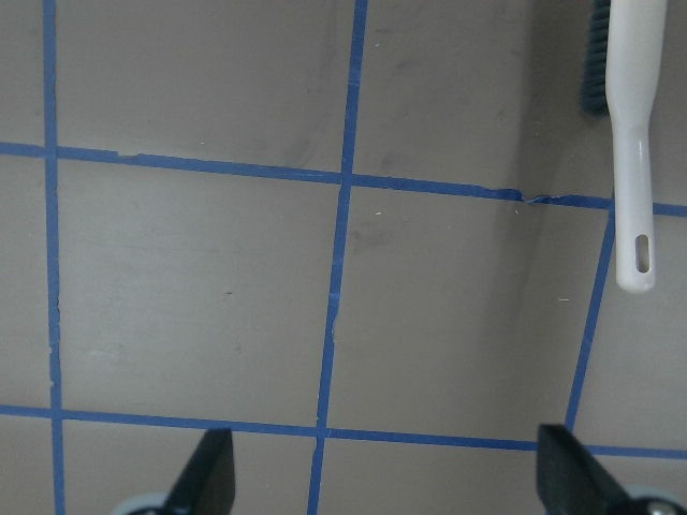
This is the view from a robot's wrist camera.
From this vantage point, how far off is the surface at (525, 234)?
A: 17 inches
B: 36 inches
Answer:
A
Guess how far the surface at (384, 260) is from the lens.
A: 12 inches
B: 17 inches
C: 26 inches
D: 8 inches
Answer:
B
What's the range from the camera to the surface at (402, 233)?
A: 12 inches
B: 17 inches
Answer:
B
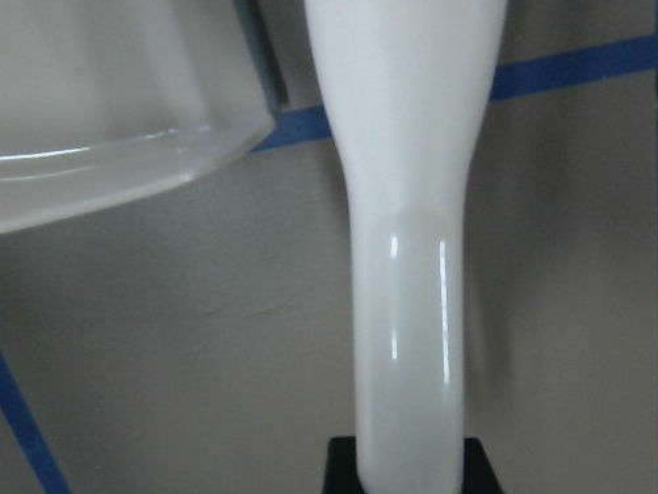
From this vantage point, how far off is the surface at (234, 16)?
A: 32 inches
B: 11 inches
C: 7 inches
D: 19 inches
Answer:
C
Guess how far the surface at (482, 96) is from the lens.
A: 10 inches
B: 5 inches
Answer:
B
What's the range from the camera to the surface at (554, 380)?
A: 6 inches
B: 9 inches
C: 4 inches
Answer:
B
